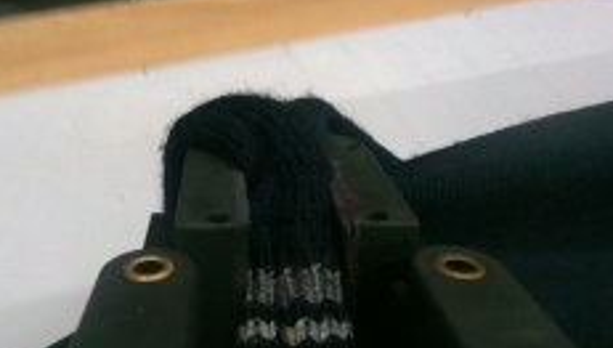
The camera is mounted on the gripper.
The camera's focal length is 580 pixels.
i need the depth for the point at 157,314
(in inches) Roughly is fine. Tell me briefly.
The camera is separated from the point at 157,314 by 3 in.
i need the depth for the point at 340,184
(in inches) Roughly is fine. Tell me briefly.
The camera is separated from the point at 340,184 by 4 in.
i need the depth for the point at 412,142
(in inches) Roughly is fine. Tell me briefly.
The camera is separated from the point at 412,142 by 11 in.
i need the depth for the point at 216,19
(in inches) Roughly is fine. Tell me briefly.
The camera is separated from the point at 216,19 by 15 in.
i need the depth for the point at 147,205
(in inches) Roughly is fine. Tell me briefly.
The camera is separated from the point at 147,205 by 9 in.
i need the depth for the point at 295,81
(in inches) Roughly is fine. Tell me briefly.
The camera is separated from the point at 295,81 by 12 in.
